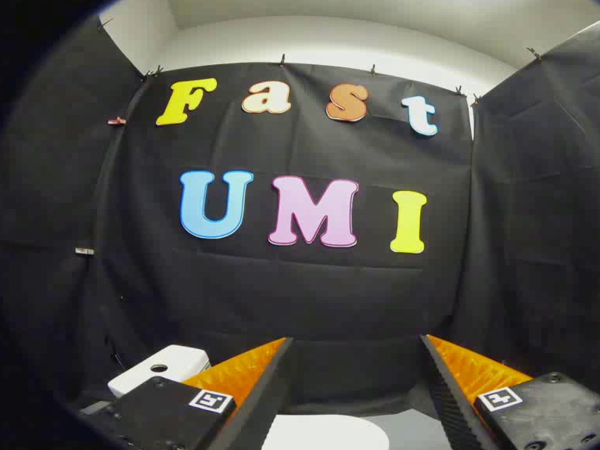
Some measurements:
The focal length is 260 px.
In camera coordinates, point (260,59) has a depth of 1.135 m.
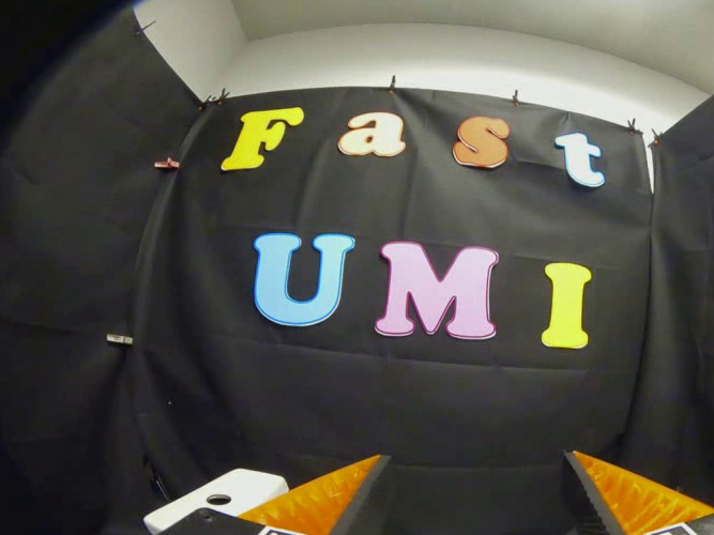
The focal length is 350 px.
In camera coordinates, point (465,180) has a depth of 1.113 m.
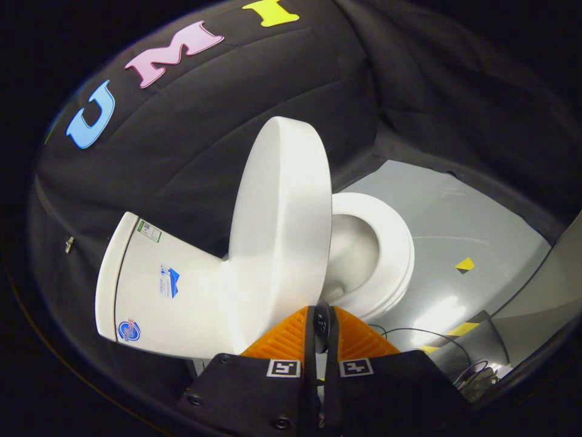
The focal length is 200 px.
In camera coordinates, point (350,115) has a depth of 0.801 m.
